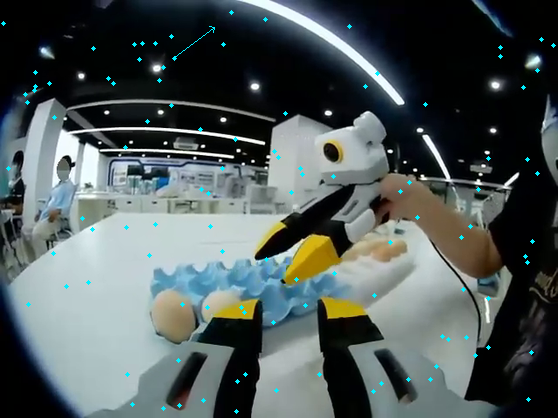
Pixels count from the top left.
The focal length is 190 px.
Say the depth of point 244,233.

About 0.630 m from the camera.

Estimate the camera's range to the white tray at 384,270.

That's 0.281 m.

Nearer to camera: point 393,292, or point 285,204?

I'd say point 393,292.

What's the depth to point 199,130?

Maybe 4.375 m.

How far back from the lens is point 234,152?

Close to 5.639 m.

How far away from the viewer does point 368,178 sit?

The camera is 0.182 m from point 368,178.

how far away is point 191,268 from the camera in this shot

That's 0.234 m.

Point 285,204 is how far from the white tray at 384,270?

roughly 3.406 m

